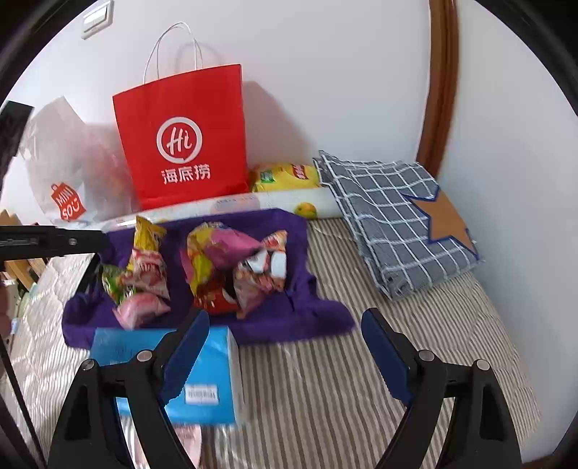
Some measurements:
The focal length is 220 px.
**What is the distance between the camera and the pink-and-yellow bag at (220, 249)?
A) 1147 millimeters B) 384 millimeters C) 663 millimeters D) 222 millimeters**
D

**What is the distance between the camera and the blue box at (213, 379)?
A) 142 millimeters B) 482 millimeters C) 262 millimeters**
A

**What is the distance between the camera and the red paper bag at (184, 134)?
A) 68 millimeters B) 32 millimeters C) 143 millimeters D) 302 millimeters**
D

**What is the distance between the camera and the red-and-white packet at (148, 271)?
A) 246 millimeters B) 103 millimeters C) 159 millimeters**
A

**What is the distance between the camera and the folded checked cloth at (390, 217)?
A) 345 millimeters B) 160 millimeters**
A

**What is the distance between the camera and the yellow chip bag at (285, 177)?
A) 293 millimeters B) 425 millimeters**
B

